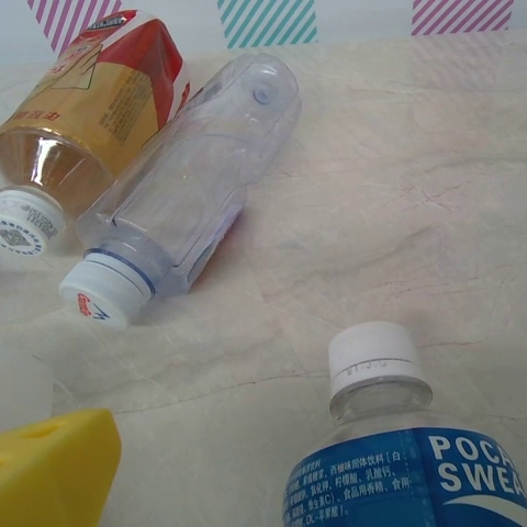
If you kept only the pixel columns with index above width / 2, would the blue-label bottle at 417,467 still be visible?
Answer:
yes
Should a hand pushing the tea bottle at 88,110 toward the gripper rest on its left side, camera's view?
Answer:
yes
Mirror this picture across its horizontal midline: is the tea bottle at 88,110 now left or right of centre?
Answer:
left
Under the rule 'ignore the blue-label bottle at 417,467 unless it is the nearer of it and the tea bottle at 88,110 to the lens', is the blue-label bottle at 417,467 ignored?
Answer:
no
